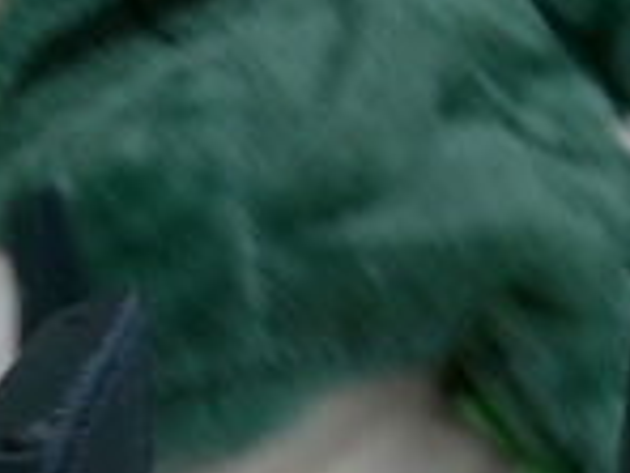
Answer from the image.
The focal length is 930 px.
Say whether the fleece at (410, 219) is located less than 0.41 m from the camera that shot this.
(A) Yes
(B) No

A

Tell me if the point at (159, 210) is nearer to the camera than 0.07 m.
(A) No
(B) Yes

A

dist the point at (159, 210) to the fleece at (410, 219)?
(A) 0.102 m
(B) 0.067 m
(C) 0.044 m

C

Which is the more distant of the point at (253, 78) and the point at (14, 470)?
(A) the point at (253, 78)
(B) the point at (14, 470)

A

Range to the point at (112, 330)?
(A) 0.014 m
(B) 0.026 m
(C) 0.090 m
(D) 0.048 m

C

